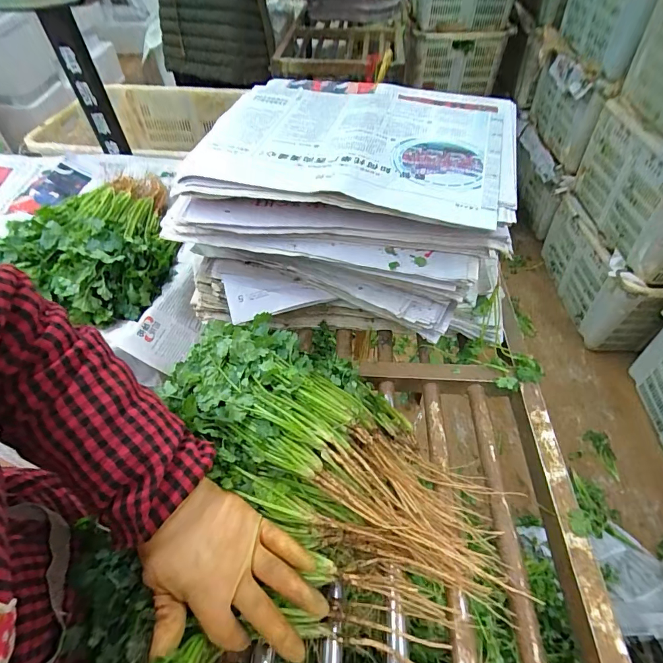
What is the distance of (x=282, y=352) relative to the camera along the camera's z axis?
16.99 inches

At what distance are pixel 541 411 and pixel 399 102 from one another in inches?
18.99

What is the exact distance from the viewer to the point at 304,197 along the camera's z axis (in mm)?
450

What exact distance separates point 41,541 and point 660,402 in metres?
1.687

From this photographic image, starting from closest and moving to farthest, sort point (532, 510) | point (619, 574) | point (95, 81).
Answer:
point (95, 81) → point (619, 574) → point (532, 510)

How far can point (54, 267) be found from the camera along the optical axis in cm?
56.5

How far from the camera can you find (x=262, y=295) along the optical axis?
0.548 meters

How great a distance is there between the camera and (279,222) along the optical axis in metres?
0.481

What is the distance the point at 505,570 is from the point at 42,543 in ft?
1.423

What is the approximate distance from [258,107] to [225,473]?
1.690 feet

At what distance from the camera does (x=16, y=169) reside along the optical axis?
2.596ft

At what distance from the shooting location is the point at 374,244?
484 millimetres

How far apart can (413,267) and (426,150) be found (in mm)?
168

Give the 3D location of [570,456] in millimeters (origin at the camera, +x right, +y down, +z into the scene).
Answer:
(799, 419, 1313)

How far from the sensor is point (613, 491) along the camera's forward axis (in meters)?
1.244

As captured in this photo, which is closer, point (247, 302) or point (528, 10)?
point (247, 302)

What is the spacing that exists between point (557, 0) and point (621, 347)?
6.020 ft

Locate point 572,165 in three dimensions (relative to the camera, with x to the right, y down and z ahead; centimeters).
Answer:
(110.2, -75.8, 179.0)

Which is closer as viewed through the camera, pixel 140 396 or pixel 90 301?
pixel 140 396

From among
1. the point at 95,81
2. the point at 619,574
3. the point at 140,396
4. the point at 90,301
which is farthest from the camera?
the point at 619,574

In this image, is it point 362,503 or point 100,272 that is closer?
point 362,503

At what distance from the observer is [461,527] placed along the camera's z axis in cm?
40.3

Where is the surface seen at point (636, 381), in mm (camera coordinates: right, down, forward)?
(1147, 188, 1476)
